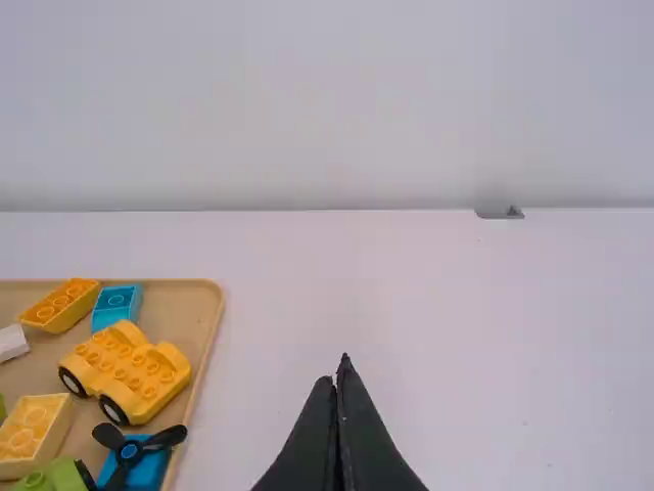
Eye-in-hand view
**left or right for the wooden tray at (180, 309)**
From what I can see, left.

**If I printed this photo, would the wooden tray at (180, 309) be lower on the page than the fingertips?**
No.

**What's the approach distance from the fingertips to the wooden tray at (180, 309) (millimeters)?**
It's 252mm.

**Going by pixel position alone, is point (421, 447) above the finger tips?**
No.

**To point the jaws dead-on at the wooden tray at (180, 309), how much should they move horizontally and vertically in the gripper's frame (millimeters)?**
It's 152mm left and 150mm down in the gripper's frame.

